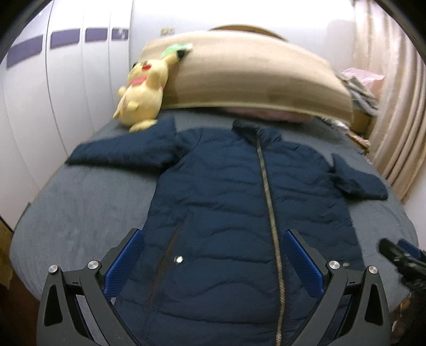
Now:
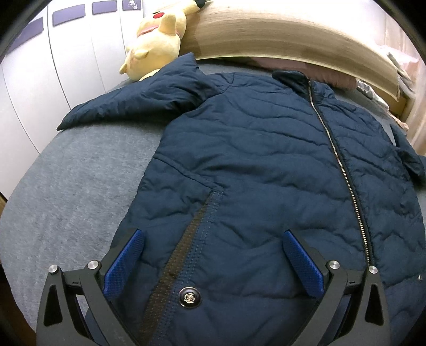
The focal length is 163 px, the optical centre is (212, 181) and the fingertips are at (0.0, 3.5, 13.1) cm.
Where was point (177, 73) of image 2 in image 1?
[164, 137]
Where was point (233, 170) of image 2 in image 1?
[196, 204]
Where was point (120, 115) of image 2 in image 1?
[124, 165]
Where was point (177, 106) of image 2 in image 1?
[164, 164]
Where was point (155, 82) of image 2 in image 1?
[149, 143]
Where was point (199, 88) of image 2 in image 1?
[177, 150]
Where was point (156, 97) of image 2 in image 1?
[151, 157]
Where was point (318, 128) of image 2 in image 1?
[255, 172]
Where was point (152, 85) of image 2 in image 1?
[147, 146]
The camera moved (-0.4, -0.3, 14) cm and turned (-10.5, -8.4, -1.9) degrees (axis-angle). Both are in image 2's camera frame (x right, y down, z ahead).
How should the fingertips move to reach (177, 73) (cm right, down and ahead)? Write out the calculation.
Same point in image 1: (164, 137)
Lens distortion: too large to triangulate
Depth ≈ 20.6 cm
Right of the camera ≈ -5.4 cm
Down from the camera ≈ -16.6 cm
Offset = (right, down, depth) - fingertips = (-5.4, -16.6, 20.6) - (0.0, 3.5, 13.1) = (-5.4, -20.1, 7.5) cm
Is that point where the fingertips would close? no
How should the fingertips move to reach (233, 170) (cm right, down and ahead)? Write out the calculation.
Same point in image 1: (196, 204)
Lens distortion: small
Without the rotation = (196, 204) rotated by (10.5, 8.4, 1.9) degrees = (220, 174)
Parallax in x = 220 - 233 = -13 px
Pixels from centre = 220 - 212 = 8 px
Depth = (focal length * move right - pixels from centre * move ahead) / parallax = (163 * (-0.4) - 8 * 14) / (-13) = (-65.2 - 112) / (-13) = -177.2 / (-13) = 13.6 cm
Right of the camera = (x - centre x) * depth / focal length = (233 - 212) * 13.6 / 163 = 1.8 cm
Down from the camera = (y - centre y) * depth / focal length = (170 - 181) * 13.6 / 163 = -0.9 cm
Offset = (right, down, depth) - fingertips = (1.8, -0.9, 13.6) - (0.0, 3.5, 13.1) = (1.8, -4.4, 0.5) cm
Is that point where the fingertips would close? no
